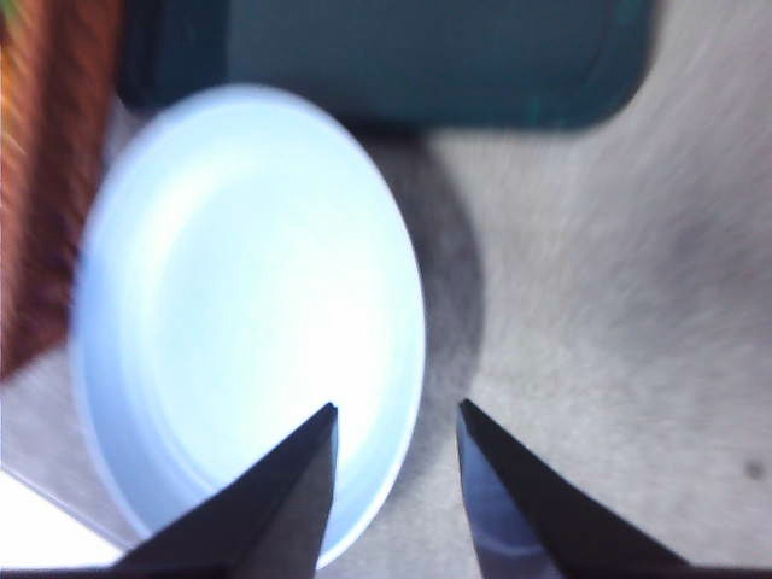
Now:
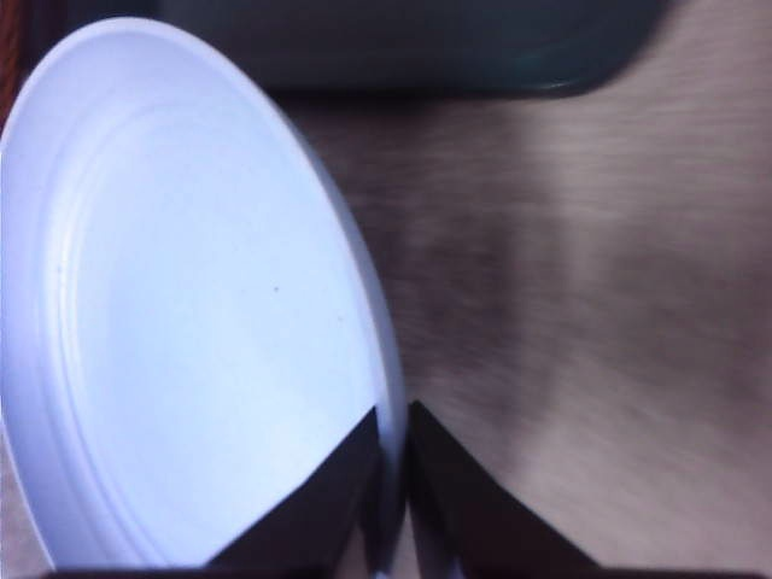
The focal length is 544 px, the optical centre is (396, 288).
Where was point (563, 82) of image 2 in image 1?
[567, 121]
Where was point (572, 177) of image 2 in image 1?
[573, 195]
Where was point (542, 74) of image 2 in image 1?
[550, 114]
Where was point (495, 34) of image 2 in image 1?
[514, 82]
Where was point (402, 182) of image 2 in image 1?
[437, 197]
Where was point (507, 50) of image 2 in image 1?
[523, 94]
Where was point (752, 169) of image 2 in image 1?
[713, 191]
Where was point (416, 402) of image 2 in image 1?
on the gripper
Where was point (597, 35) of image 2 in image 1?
[594, 85]
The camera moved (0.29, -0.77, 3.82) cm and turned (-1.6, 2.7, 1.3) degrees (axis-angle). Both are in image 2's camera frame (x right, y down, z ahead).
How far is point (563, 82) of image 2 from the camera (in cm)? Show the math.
Same point in image 1: (567, 121)
Lens distortion: small
Corrected for the turn = (567, 121) rotated by (1.6, -2.7, -1.3) degrees = (537, 103)
Parallax in x = 537 − 563 = -26 px
Pixels from centre = 537 − 396 = 141 px
Depth = (focal length × move right − pixels from centre × move ahead) / parallax = (544 × 0.29 − 141 × 3.82) / (-26) = (157.76 − 538.62) / (-26) = -380.86 / (-26) = 14.6 cm
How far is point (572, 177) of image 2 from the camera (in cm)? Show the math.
Same point in image 1: (573, 195)
Lens distortion: small
Corrected for the turn = (573, 195) rotated by (1.6, -2.7, -1.3) degrees = (544, 177)
Parallax in x = 544 − 572 = -28 px
Pixels from centre = 544 − 396 = 148 px
Depth = (focal length × move right − pixels from centre × move ahead) / parallax = (544 × 0.29 − 148 × 3.82) / (-28) = (157.76 − 565.36) / (-28) = -407.6 / (-28) = 14.6 cm
